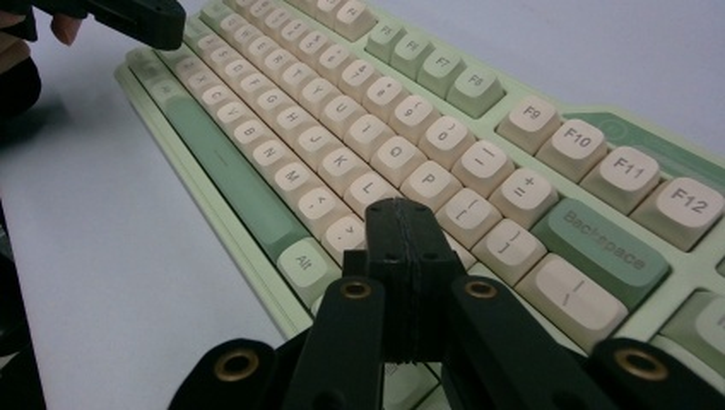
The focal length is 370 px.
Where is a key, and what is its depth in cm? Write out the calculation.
Pixel: (445, 205)
Edge pixels: (451, 200), (484, 232)
Size in pixels = sqrt((484 - 451)**2 + (232 - 200)**2) = 46 px
Real size ~ 1.6 cm
Distance = focal length * real size / size in pixels = 370 * 1.6 / 46 = 12.9 cm
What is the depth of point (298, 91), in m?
0.187
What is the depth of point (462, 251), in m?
0.129
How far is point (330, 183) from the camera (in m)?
0.156
